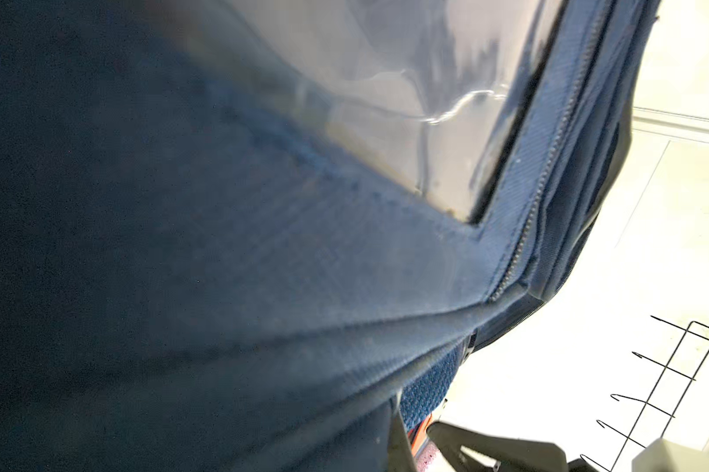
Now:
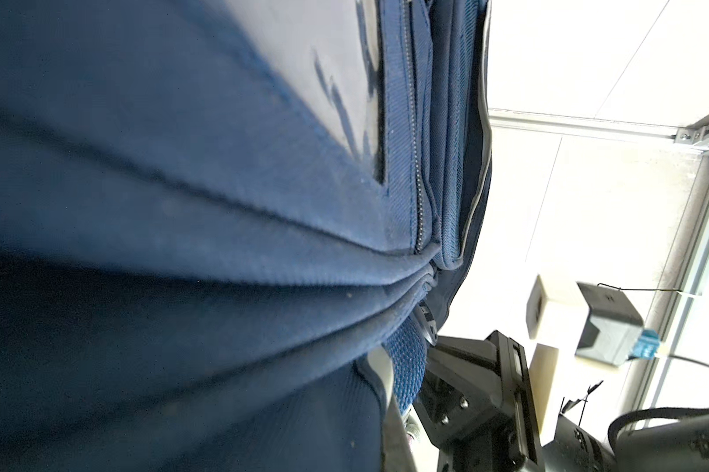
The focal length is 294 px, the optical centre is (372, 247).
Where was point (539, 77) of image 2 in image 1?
[668, 54]
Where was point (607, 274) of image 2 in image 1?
[706, 307]
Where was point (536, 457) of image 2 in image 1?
out of view
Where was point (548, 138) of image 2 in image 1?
[654, 134]
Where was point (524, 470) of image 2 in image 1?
out of view
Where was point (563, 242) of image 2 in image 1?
[653, 261]
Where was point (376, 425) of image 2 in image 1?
moved
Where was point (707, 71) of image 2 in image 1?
out of view
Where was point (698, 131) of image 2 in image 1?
out of view
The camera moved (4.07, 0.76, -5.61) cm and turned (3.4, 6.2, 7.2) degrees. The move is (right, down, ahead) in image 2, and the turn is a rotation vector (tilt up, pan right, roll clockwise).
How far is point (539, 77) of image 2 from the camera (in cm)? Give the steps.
In image 1: (668, 54)
Lens distortion: small, but non-square pixels can throw off triangulation
Depth by eye ≈ 54.9 cm
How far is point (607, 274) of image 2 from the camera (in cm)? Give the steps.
In image 1: (706, 307)
Lens distortion: small
Without the rotation = (706, 307) rotated by (-3.4, -6.2, -7.2) degrees = (649, 281)
Parallax in x = 649 - 607 = 42 px
Pixels from centre = 649 - 372 = 277 px
Depth = (focal length * move right - pixels from centre * move ahead) / parallax = (294 * 4.07 - 277 * (-5.61)) / 42 = (1196.58 - (-1553.97)) / 42 = 2750.55 / 42 = 65.5 cm
